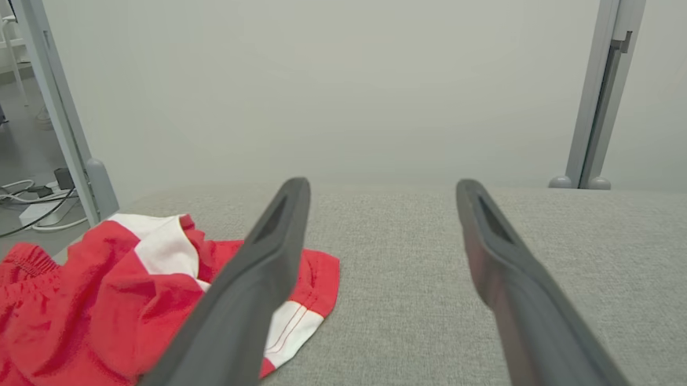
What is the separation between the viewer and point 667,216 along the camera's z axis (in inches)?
13.15

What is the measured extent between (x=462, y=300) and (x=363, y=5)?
513mm

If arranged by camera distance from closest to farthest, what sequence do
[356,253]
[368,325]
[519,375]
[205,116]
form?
[519,375] < [368,325] < [356,253] < [205,116]

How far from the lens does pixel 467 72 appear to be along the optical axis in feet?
2.034

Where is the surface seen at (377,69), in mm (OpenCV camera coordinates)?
(59, -214, 653)

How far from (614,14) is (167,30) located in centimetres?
75.4

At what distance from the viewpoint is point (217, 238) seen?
376mm

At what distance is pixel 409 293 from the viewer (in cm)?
27.7

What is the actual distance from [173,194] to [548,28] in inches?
23.44

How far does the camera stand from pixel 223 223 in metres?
0.401

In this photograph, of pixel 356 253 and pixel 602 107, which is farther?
pixel 602 107

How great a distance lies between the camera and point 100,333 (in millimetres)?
242

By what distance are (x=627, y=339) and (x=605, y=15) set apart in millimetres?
538

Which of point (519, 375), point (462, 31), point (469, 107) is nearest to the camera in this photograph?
point (519, 375)

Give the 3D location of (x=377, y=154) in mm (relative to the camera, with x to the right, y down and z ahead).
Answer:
(67, -74, 735)

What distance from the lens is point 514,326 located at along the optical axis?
0.068 metres

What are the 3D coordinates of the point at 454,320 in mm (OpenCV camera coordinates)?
(73, 84, 252)

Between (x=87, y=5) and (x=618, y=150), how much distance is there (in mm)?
992

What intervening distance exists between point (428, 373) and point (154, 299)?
0.164 m

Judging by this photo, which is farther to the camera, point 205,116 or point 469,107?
point 205,116

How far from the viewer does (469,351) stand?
0.229m

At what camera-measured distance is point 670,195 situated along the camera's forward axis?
1.233 feet

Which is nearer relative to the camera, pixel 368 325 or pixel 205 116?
pixel 368 325
